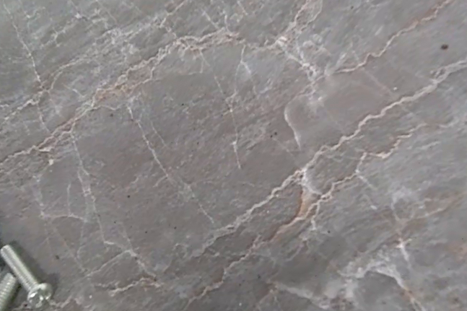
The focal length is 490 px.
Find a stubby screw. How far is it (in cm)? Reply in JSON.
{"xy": [40, 293], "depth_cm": 14.6}
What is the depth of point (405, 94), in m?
0.142
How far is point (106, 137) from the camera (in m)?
0.161
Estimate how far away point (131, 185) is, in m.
0.154
